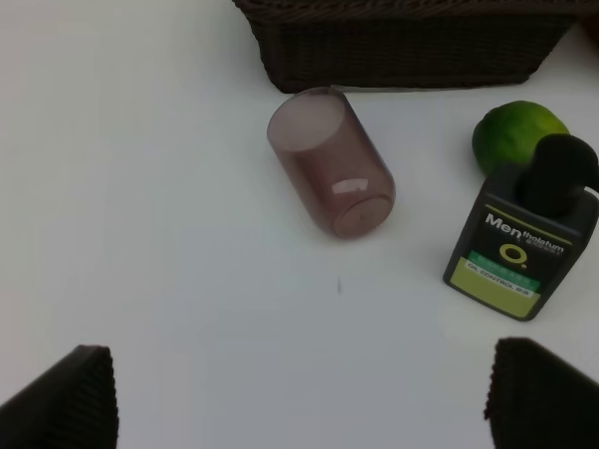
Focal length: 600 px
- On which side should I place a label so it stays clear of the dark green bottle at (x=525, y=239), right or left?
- left
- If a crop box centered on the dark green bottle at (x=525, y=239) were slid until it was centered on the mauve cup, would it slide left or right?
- left
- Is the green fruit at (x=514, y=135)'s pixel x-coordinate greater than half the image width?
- yes
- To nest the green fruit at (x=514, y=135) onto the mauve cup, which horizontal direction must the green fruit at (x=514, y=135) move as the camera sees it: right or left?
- left
